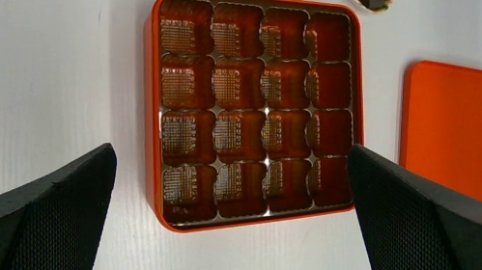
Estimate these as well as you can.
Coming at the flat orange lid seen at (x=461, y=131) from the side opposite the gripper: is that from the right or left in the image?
Right.
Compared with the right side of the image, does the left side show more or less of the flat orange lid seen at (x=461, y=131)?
Less.
